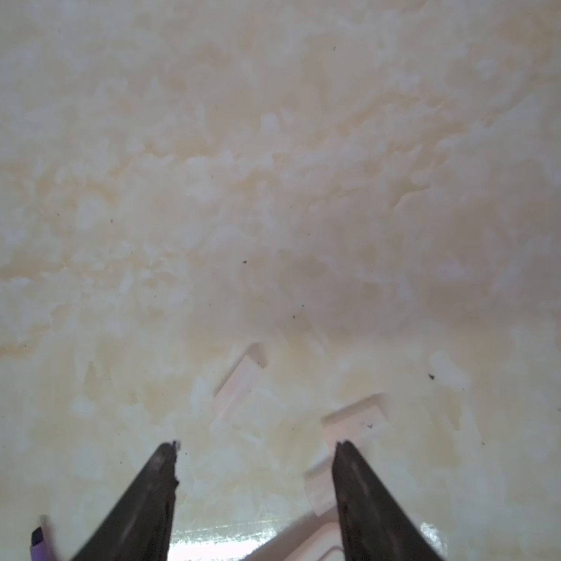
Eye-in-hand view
> my fingertips and the purple pen @ <38, 534>, less than 10 in apart? Yes or no?
yes
